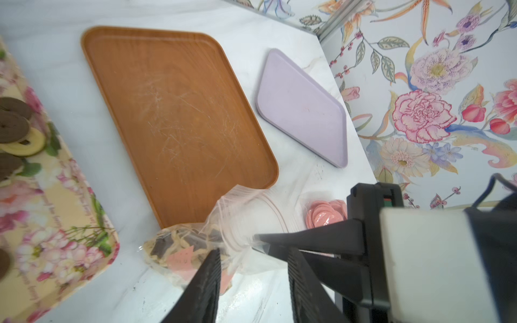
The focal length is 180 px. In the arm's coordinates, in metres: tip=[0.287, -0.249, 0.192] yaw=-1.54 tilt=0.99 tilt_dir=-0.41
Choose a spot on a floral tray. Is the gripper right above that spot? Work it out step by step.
Floral tray: at (58, 234)
Where the gripper would land: (179, 246)
Gap right in the image ≈ -0.119 m
Gap up in the image ≈ 0.013 m
Image right, in the arm's axes = (cos(yaw), sin(yaw)) = (cos(-1.54), sin(-1.54)) = (0.031, -1.000)
Image up, in the arm's axes = (-sin(yaw), cos(yaw)) = (1.000, 0.031)
Move = gap right × image right + gap up × image up = -0.119 × (0.031, -1.000) + 0.013 × (1.000, 0.031) = (0.009, 0.119) m
Target = tip + move = (0.287, -0.249) + (0.009, 0.119) = (0.296, -0.130) m
Distance to move = √(0.009² + 0.119²) = 0.119 m
Lined up (within 0.02 m)? 0.119 ≥ 0.02, so no
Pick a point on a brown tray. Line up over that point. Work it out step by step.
Brown tray: at (198, 148)
Where the gripper would land: (179, 246)
Gap right in the image ≈ 0.008 m
Gap up in the image ≈ 0.132 m
Image right, in the arm's axes = (cos(yaw), sin(yaw)) = (cos(-1.54), sin(-1.54)) = (0.031, -1.000)
Image up, in the arm's axes = (-sin(yaw), cos(yaw)) = (1.000, 0.031)
Move = gap right × image right + gap up × image up = 0.008 × (0.031, -1.000) + 0.132 × (1.000, 0.031) = (0.132, -0.004) m
Target = tip + move = (0.287, -0.249) + (0.132, -0.004) = (0.419, -0.253) m
Distance to move = √(0.132² + (-0.004)²) = 0.132 m
Lined up to begin with (within 0.02 m)? 0.132 ≥ 0.02, so no
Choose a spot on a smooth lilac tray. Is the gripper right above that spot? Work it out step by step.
Smooth lilac tray: at (297, 105)
Where the gripper would land: (179, 246)
Gap right in the image ≈ 0.240 m
Gap up in the image ≈ 0.301 m
Image right, in the arm's axes = (cos(yaw), sin(yaw)) = (cos(-1.54), sin(-1.54)) = (0.031, -1.000)
Image up, in the arm's axes = (-sin(yaw), cos(yaw)) = (1.000, 0.031)
Move = gap right × image right + gap up × image up = 0.240 × (0.031, -1.000) + 0.301 × (1.000, 0.031) = (0.308, -0.231) m
Target = tip + move = (0.287, -0.249) + (0.308, -0.231) = (0.595, -0.480) m
Distance to move = √(0.308² + (-0.231)²) = 0.385 m
Lined up (within 0.02 m)? 0.385 ≥ 0.02, so no
